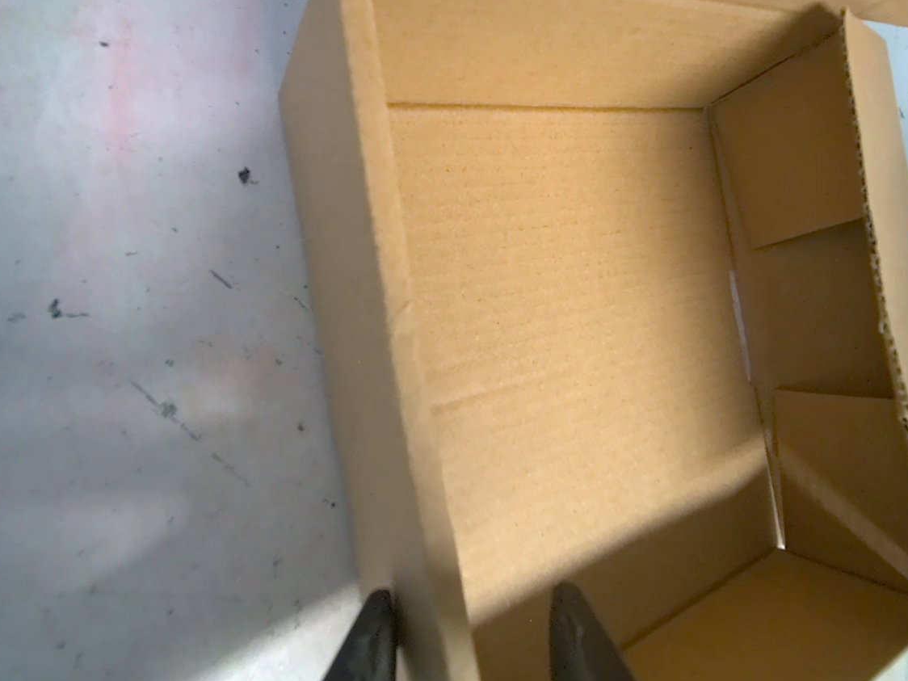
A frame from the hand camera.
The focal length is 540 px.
[request] To point the jaws dead-on at the box located at column 619, row 292, how much should they move horizontally and vertically in the gripper's own frame?
[reply] 4.4 cm to the right; 1.1 cm up.
[request] How much more must the gripper move forward for its fingers to be level with the box located at column 619, row 292?
[reply] 8.5 cm.
